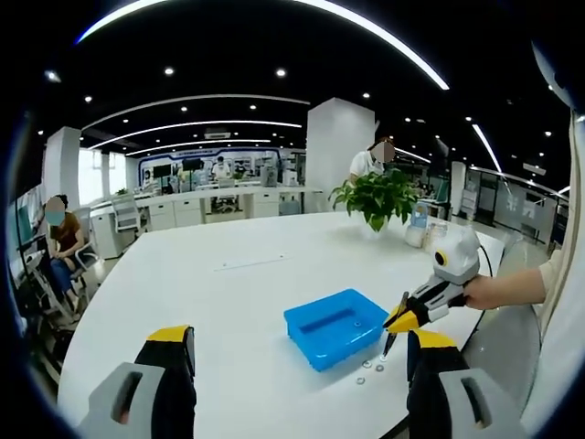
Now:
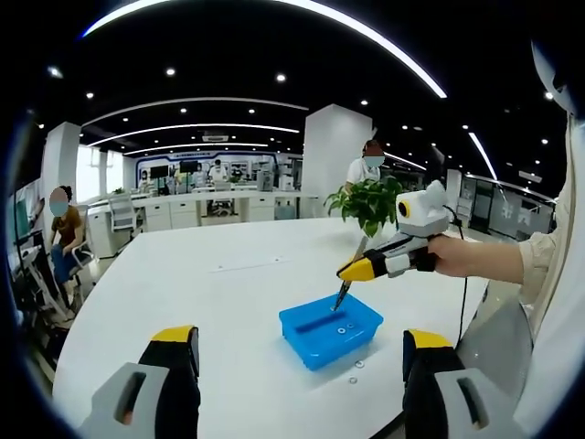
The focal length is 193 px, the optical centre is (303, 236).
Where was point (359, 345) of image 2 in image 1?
[366, 344]
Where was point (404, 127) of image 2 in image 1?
[407, 120]
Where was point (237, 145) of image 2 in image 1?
[239, 142]
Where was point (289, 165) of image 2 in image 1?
[292, 159]
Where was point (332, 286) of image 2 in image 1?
[337, 283]
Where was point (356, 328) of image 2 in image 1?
[363, 327]
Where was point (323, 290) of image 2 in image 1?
[328, 287]
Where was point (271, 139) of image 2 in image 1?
[274, 134]
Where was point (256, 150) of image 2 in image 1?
[259, 146]
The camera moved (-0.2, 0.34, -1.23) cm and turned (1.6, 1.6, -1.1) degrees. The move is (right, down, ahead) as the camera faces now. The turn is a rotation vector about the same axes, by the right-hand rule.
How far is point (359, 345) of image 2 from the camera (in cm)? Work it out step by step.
Match in image 1: (366, 344)
Lens distortion: too large to triangulate
Depth by eye ≈ 30.8 cm
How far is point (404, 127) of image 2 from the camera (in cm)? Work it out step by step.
Match in image 1: (407, 120)
Lens distortion: too large to triangulate
Depth by eye ≈ 327.9 cm
